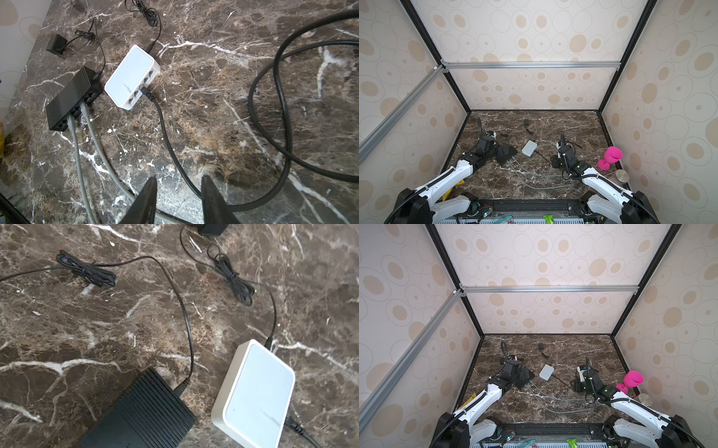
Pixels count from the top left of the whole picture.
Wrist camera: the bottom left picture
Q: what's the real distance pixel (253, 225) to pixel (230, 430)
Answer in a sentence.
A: The estimated distance from pixel (230, 430) to pixel (253, 225) is 30.9 centimeters.
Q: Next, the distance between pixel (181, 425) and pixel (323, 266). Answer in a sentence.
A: A straight line from pixel (181, 425) to pixel (323, 266) would be 38.2 centimeters long.
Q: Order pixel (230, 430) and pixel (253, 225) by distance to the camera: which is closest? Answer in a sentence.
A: Out of pixel (230, 430) and pixel (253, 225), closest to the camera is pixel (230, 430).
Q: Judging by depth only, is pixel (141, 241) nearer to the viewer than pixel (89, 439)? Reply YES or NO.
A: NO
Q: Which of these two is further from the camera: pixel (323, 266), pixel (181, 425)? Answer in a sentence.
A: Comparing how far pixel (323, 266) and pixel (181, 425) are from the camera, the farther is pixel (323, 266).
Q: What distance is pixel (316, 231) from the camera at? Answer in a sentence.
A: The estimated depth of pixel (316, 231) from the camera is 46.4 centimeters.
